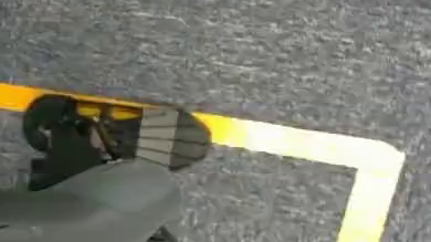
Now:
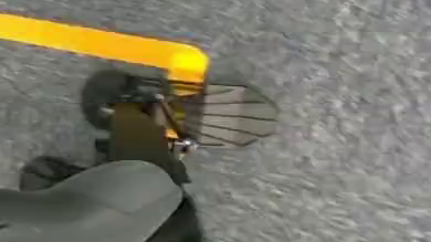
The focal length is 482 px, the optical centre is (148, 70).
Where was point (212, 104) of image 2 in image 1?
[148, 127]
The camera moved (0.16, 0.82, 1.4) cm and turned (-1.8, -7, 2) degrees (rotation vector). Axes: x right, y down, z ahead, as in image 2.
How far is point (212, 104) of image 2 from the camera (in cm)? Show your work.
In image 1: (148, 127)
Lens distortion: small
Without the rotation = (148, 127) rotated by (1.8, 7, -2) degrees = (209, 111)
Parallax in y = 111 - 104 = 7 px, too small to triangulate
Depth by eye ≈ 46.6 cm
